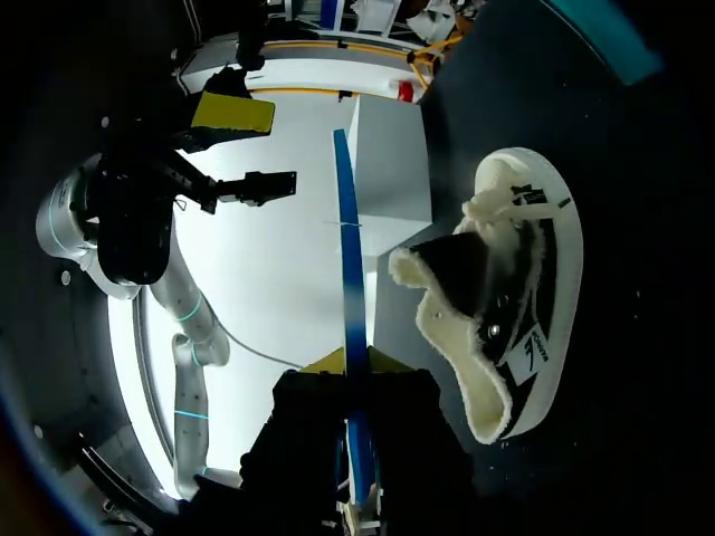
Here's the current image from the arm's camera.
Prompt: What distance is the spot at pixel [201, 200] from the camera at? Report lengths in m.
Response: 0.171 metres

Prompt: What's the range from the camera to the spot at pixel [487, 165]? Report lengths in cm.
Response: 16.5 centimetres

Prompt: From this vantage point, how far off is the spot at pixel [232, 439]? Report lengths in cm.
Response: 144.1 centimetres

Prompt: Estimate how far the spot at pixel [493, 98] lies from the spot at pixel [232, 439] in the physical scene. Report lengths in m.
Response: 2.502 metres

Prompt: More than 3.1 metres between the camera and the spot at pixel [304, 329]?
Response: no

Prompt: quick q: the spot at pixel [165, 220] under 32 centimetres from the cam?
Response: yes

